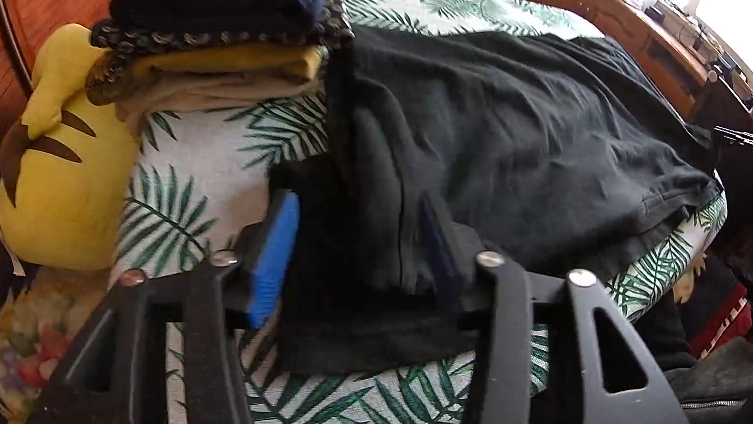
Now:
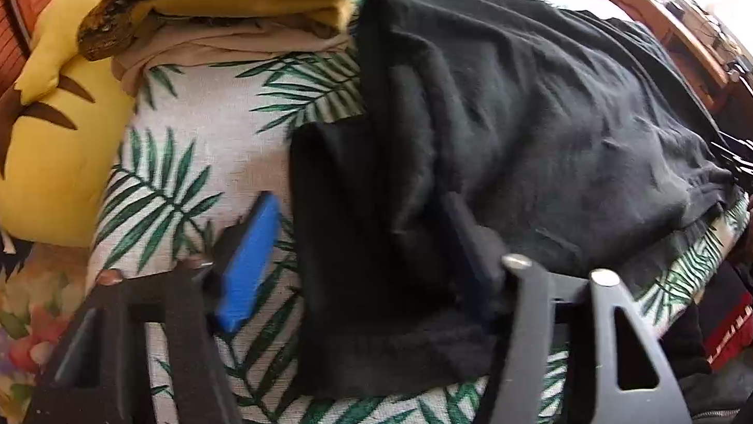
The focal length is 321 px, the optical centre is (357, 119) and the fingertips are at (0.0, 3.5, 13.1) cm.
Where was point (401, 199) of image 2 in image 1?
[365, 218]
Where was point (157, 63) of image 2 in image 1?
[157, 109]
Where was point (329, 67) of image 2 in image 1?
[302, 110]
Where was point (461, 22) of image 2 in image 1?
[415, 64]
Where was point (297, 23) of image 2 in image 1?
[273, 73]
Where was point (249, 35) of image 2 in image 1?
[233, 84]
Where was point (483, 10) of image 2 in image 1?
[440, 48]
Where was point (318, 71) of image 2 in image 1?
[293, 114]
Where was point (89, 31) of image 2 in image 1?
[96, 82]
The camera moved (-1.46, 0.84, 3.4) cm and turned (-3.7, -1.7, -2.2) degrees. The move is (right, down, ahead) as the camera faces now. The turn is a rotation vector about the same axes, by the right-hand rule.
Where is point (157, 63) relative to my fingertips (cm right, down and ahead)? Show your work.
Match in image 1: (157, 109)
Lens distortion: too large to triangulate
Estimated depth ≈ 16.6 cm
Right of the camera ≈ -12.2 cm
Down from the camera ≈ -3.5 cm
Offset = (right, down, depth) − fingertips = (-12.2, -3.5, 16.6) − (0.0, 3.5, 13.1) = (-12.2, -7.0, 3.5) cm
Is that point where the fingertips would close? no
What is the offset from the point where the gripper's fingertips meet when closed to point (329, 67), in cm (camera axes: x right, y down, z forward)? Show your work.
Match in image 1: (302, 110)
Lens distortion: small
Without the rotation = (302, 110) rotated by (3.7, 1.7, 2.2) degrees = (312, 87)
Shift in y = 87 − 67 = 20 px
Pixels from centre = 87 − 119 = -32 px
Depth = (focal length × move down − pixels from centre × move ahead) ÷ shift = (321 × 0.84 − (-32) × 3.4) ÷ 20 = (269.64 − (-108.8)) ÷ 20 = 378.44 ÷ 20 = 18.9 cm
Right of the camera = (x − centre x) × depth ÷ focal length = (329 − 357) × 18.9 ÷ 321 = -1.6 cm
Down from the camera = (y − centre y) × depth ÷ focal length = (67 − 119) × 18.9 ÷ 321 = -3.1 cm
Offset = (right, down, depth) − fingertips = (-1.6, -3.1, 18.9) − (0.0, 3.5, 13.1) = (-1.6, -6.6, 5.8) cm
Is that point where the fingertips would close? no
